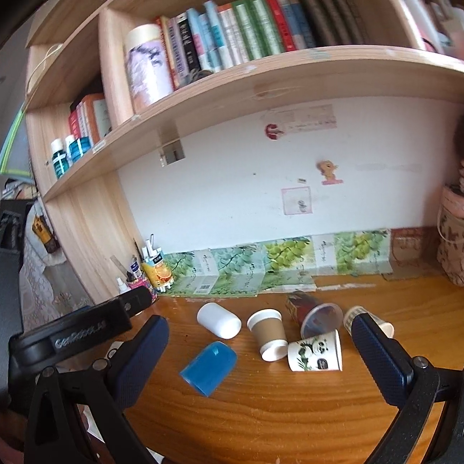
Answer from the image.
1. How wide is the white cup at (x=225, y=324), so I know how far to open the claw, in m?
0.059 meters
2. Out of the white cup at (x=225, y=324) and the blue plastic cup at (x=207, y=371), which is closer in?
the blue plastic cup
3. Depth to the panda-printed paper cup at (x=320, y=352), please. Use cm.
31.0 centimeters
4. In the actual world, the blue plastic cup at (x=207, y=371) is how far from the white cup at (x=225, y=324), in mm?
117 millimeters
